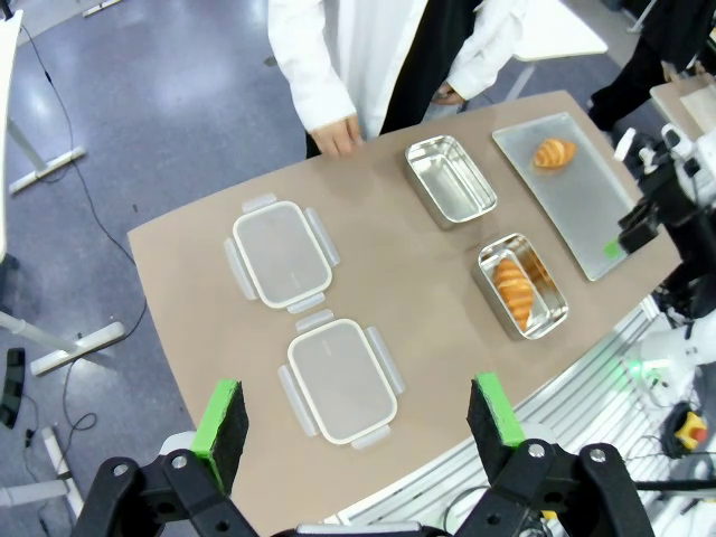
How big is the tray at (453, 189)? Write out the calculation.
Physical size ≈ 18.4 cm
Edge pixels: (422, 142), (473, 219)
Size in pixels = √((473 - 422)² + (219 - 142)²) = 92 px
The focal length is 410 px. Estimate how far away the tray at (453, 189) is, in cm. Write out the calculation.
Depth = focal length · physical size / size in pixels = 410 · 18.4 / 92 = 82.0 cm
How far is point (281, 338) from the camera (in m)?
0.65
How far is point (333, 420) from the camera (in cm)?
61.5
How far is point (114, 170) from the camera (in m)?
1.66
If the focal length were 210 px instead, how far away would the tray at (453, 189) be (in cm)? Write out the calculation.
Depth = focal length · physical size / size in pixels = 210 · 18.4 / 92 = 42.0 cm
